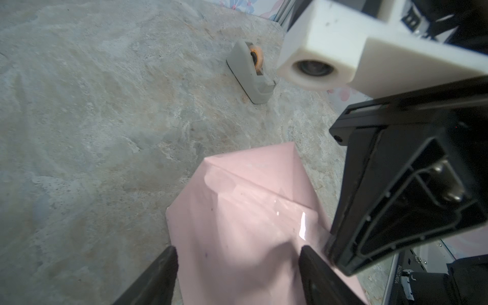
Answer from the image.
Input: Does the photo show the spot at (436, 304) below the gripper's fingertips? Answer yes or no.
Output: yes
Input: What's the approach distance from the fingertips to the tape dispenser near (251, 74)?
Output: 307 millimetres
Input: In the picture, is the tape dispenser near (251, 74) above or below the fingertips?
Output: above
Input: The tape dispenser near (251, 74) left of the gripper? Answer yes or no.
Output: no
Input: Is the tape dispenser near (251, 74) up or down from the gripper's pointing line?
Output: up
